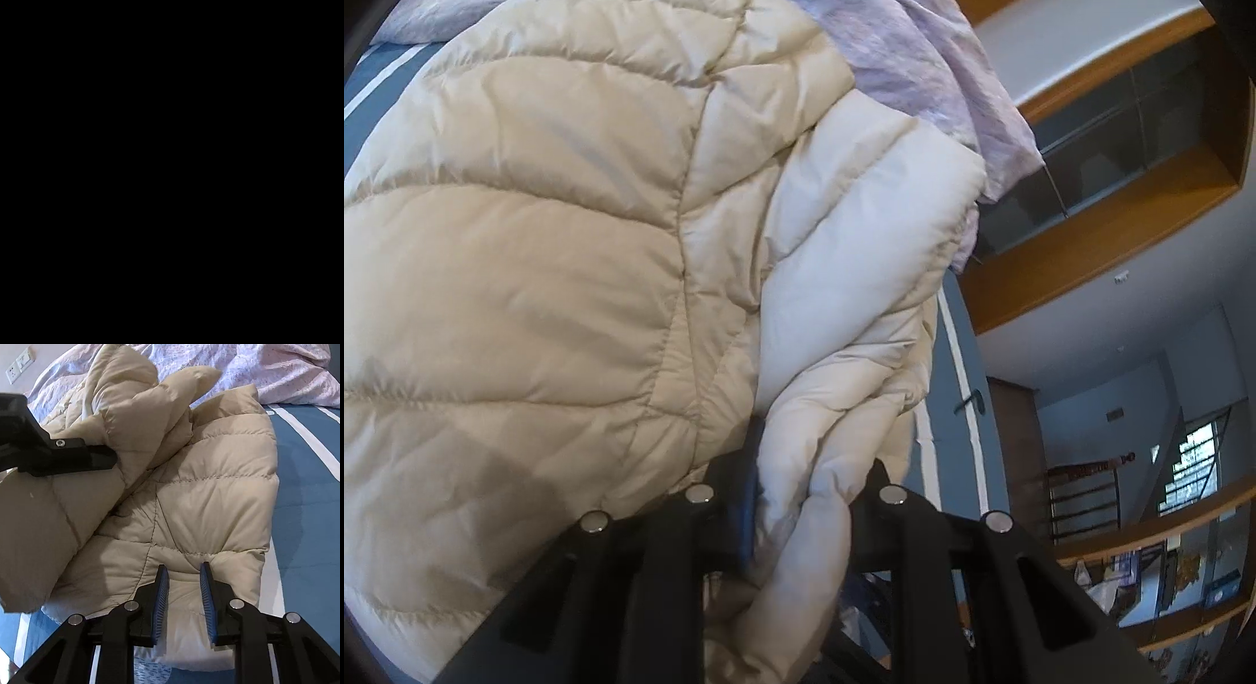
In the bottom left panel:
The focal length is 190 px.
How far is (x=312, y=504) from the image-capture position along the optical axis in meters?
0.138

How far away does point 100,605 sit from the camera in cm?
10.4

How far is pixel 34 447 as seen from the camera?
69mm

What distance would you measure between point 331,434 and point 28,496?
38.2 centimetres

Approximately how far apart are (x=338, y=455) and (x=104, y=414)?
27.5cm

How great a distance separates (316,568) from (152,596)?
120 millimetres

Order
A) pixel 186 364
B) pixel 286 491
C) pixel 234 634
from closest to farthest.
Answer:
1. pixel 234 634
2. pixel 286 491
3. pixel 186 364

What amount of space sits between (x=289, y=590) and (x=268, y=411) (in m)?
0.353

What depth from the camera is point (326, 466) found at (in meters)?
0.161

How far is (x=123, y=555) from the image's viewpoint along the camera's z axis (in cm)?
11.9

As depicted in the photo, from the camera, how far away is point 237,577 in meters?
0.093

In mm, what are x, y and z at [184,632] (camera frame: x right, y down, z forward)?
(7, 61, 83)

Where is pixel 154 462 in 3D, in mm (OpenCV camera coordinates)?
(-12, -39, 138)

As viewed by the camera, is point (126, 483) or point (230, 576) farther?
point (126, 483)

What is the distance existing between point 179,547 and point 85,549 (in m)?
0.067

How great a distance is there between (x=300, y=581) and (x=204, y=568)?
0.077m

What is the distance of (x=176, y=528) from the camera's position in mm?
120

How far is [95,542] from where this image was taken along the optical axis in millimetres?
126

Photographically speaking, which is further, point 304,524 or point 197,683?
point 304,524

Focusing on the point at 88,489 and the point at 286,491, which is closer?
the point at 88,489

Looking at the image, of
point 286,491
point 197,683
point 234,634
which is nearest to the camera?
point 234,634

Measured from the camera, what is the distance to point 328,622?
2.97 inches

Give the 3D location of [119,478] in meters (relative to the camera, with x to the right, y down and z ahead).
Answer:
(-0.035, -0.024, 0.122)
